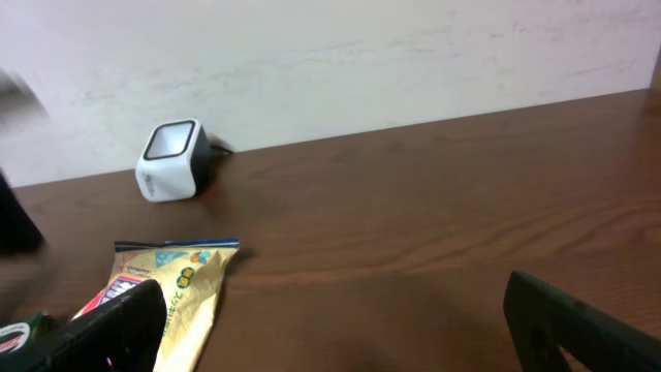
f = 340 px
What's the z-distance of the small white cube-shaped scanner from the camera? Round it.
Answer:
48 centimetres
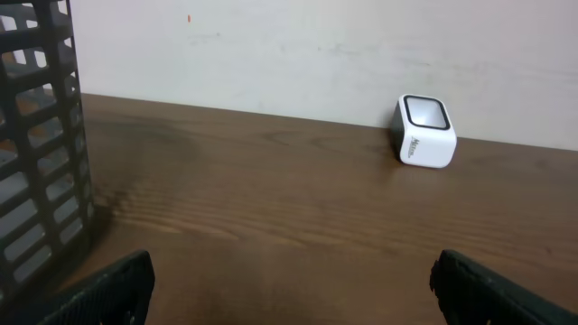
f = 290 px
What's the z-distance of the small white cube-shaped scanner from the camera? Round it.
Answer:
47 centimetres
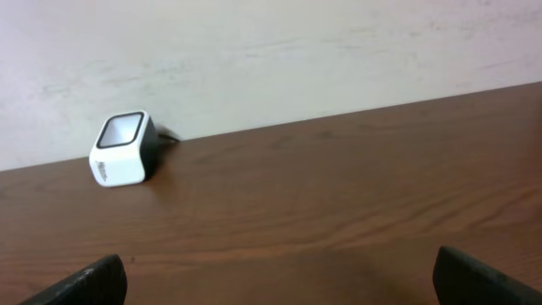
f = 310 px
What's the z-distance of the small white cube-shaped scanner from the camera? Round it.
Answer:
47 centimetres
